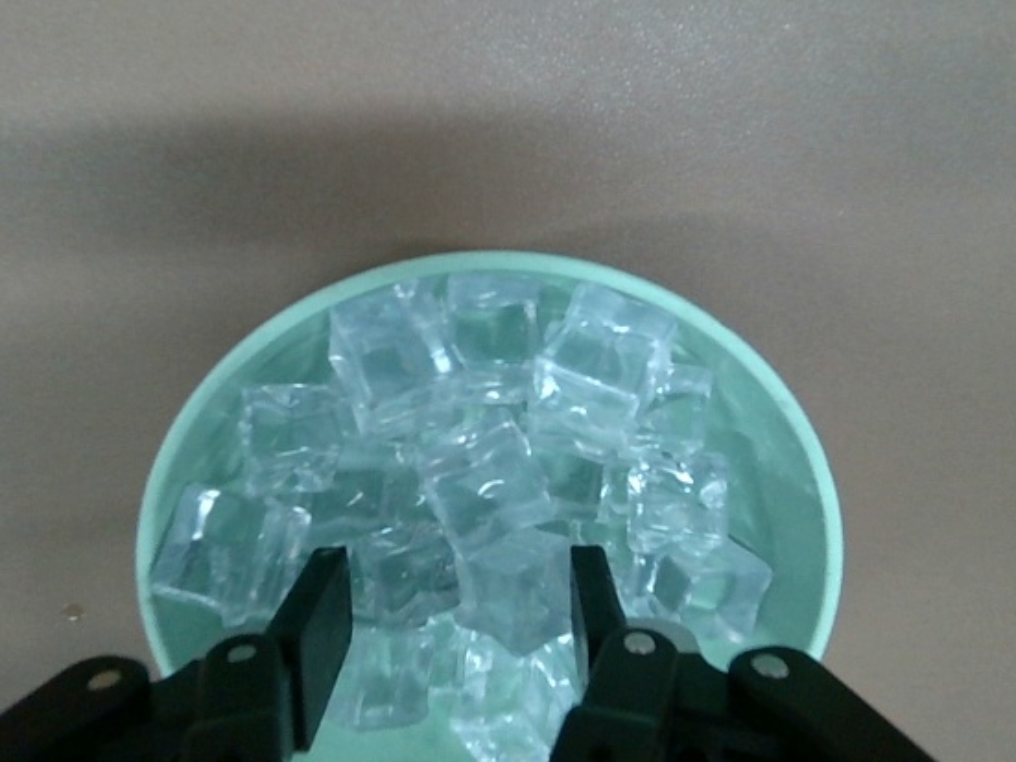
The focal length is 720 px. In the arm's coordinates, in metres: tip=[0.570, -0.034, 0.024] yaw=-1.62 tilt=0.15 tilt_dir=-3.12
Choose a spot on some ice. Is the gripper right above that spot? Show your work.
Ice: at (519, 578)
Spot straight below the gripper: (456, 582)
Error right in the image ≈ 0.014 m
Error up in the image ≈ 0.010 m
Image right, in the arm's axes = (cos(yaw), sin(yaw)) = (cos(-1.62), sin(-1.62)) = (-0.049, -0.999)
Image up, in the arm's axes = (-sin(yaw), cos(yaw)) = (0.999, -0.049)
Move = error right · image right + error up · image up = 0.014 · (-0.049, -0.999) + 0.010 · (0.999, -0.049) = (0.009, -0.014) m
Goal = tip + move = (0.570, -0.034) + (0.009, -0.014) = (0.579, -0.048) m
Distance to move = √(0.009² + (-0.014)²) = 0.017 m
Lined up (within 0.02 m)? 0.017 < 0.02, so yes
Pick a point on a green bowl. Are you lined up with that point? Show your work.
Green bowl: at (784, 504)
Spot straight below the gripper: (456, 582)
Error right in the image ≈ 0.066 m
Error up in the image ≈ 0.028 m
Image right, in the arm's axes = (cos(yaw), sin(yaw)) = (cos(-1.62), sin(-1.62)) = (-0.049, -0.999)
Image up, in the arm's axes = (-sin(yaw), cos(yaw)) = (0.999, -0.049)
Move = error right · image right + error up · image up = 0.066 · (-0.049, -0.999) + 0.028 · (0.999, -0.049) = (0.025, -0.067) m
Goal = tip + move = (0.570, -0.034) + (0.025, -0.067) = (0.595, -0.101) m
Distance to move = √(0.025² + (-0.067)²) = 0.072 m
Lined up (within 0.02 m)? 0.072 ≥ 0.02, so no
